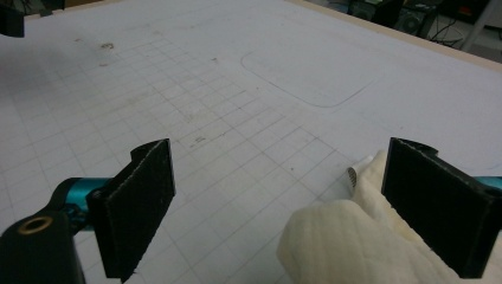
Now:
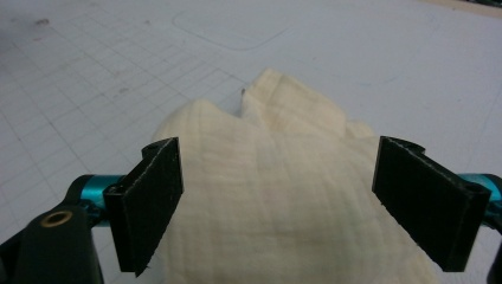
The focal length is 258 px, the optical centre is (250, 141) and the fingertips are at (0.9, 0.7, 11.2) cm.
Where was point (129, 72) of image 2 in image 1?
[203, 118]
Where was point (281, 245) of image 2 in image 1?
out of view
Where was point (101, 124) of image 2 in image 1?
[180, 180]
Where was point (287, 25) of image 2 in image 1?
[364, 83]
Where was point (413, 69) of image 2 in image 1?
out of view
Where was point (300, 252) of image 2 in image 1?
out of view
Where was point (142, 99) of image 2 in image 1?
[222, 154]
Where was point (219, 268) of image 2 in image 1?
out of view
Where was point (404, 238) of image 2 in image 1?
out of view
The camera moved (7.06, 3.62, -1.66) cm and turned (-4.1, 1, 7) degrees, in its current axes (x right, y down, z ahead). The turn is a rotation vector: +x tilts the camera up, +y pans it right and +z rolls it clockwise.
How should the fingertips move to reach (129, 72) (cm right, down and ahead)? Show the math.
Match in image 1: (203, 118)
Lens distortion: small
Without the rotation = (203, 118) rotated by (4.1, -1, -7) degrees = (194, 105)
Shift in x = 194 - 129 = 65 px
Pixels from centre = 194 - 250 = -56 px
Depth = (focal length * move right - pixels from centre * move ahead) / shift = (258 * 7.06 - (-56) * (-1.66)) / 65 = (1821.48 - 92.96) / 65 = 1728.52 / 65 = 26.6 cm
Right of the camera: about -12.6 cm
Down from the camera: about -7.2 cm
From the fingertips = (right, down, depth) - fingertips = (-12.6, -7.2, 26.6) - (0.9, 0.7, 11.2) = (-13.5, -7.9, 15.4) cm
Between the fingers? no
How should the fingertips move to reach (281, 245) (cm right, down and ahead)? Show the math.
Match in image 1: out of view, so can't triangulate
Estimated depth: about 10.7 cm
Right of the camera = (x - centre x) * depth / focal length = (281 - 250) * 10.7 / 258 = 1.3 cm
Down from the camera = (y - centre y) * depth / focal length = (245 - 141) * 10.7 / 258 = 4.3 cm
From the fingertips = (right, down, depth) - fingertips = (1.3, 4.3, 10.7) - (0.9, 0.7, 11.2) = (0.4, 3.6, -0.5) cm
Between the fingers? no
